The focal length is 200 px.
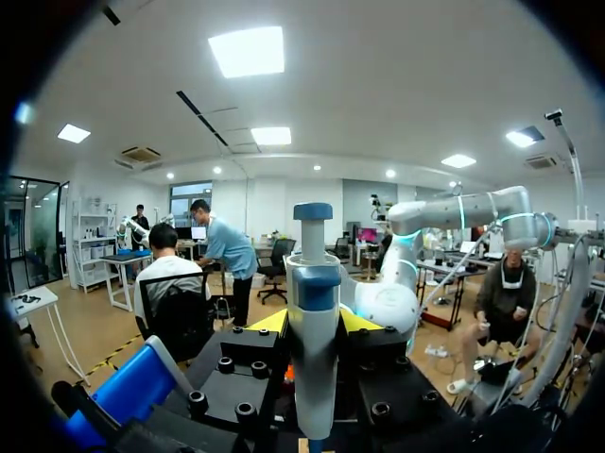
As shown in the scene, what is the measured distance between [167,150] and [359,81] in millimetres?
3395

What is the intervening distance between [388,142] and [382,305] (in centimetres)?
347.0

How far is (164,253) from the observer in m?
0.96

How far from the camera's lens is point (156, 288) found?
0.77 meters

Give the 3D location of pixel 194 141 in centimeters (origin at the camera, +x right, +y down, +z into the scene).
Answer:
(-198.1, -159.9, 267.5)

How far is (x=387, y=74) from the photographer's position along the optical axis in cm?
135.5

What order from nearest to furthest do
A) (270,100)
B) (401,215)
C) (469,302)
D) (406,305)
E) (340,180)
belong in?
(406,305) → (401,215) → (270,100) → (469,302) → (340,180)

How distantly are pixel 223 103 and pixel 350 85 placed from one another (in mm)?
1456

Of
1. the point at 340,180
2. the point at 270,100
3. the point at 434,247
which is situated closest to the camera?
the point at 270,100

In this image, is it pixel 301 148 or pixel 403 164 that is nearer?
pixel 301 148

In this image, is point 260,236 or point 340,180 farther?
point 340,180

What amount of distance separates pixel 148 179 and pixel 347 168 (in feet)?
17.53

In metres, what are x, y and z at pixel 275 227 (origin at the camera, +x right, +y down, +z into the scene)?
(-0.940, -0.206, 5.109)

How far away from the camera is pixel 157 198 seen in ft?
15.11

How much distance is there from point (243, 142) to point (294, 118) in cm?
119.2

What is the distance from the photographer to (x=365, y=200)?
218.53 inches

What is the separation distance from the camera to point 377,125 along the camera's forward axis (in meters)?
2.52

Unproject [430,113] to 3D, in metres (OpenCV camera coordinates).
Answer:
(1.523, -1.576, 1.893)

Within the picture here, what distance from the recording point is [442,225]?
51.3cm

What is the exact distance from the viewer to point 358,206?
553.4cm

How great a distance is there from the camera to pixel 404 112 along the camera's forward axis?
2034 mm

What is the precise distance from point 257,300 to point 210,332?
2.11 m
